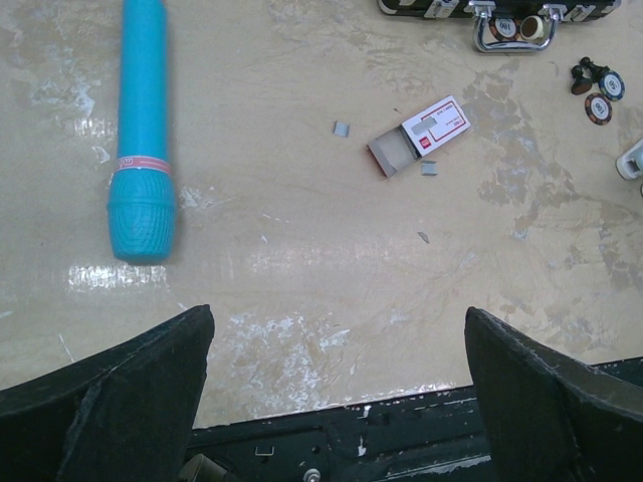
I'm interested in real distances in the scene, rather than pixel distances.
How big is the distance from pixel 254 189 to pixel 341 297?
11.7 cm

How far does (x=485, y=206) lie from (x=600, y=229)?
0.15 meters

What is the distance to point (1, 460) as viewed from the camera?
0.209 feet

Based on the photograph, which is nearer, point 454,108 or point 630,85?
point 454,108

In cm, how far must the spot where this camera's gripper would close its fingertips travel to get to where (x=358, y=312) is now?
23.0

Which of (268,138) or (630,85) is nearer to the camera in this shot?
(268,138)

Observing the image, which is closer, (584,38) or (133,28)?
(133,28)

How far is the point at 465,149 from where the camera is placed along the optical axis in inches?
16.73

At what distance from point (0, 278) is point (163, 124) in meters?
0.15

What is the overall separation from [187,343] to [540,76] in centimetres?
48.9

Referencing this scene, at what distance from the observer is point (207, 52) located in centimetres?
37.5

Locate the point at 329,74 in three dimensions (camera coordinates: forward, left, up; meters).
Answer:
(0.400, -0.008, 0.153)

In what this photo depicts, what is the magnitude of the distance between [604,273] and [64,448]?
1.682 feet

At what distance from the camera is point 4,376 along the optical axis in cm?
30.8

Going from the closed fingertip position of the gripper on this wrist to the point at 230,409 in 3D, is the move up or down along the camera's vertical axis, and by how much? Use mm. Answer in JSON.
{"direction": "down", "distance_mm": 104}

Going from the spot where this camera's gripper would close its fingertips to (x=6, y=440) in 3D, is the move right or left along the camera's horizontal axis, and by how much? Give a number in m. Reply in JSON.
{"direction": "left", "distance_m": 0.051}

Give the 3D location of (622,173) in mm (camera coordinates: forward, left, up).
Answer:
(469, -350, 79)

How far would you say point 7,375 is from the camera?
30.9 cm

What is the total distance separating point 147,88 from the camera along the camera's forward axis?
327mm

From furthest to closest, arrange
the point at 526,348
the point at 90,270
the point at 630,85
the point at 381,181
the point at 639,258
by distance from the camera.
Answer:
1. the point at 630,85
2. the point at 639,258
3. the point at 381,181
4. the point at 90,270
5. the point at 526,348

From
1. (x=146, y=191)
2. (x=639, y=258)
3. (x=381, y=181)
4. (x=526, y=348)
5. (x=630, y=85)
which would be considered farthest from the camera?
(x=630, y=85)

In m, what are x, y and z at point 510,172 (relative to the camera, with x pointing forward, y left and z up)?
(0.434, -0.198, 0.072)

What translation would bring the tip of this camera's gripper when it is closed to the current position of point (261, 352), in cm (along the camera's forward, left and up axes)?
(20.1, 5.3, -6.4)

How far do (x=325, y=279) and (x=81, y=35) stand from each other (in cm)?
27.1

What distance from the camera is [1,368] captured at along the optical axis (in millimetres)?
309

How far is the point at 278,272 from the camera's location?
0.36m

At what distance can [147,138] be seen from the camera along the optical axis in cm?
31.9
